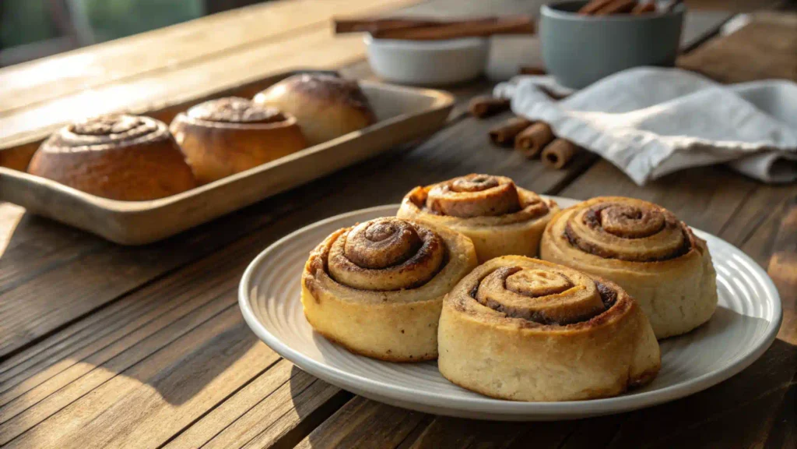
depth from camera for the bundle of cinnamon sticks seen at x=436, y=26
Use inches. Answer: About 40.8 inches
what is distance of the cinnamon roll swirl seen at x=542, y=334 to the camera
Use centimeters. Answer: About 45.7 centimeters
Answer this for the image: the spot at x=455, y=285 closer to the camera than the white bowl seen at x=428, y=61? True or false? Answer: True
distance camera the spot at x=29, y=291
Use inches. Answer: About 24.1 inches
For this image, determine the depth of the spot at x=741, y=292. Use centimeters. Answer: About 54.2 centimeters
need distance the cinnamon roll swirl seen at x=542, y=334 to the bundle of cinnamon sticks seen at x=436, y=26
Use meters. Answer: About 0.621 meters
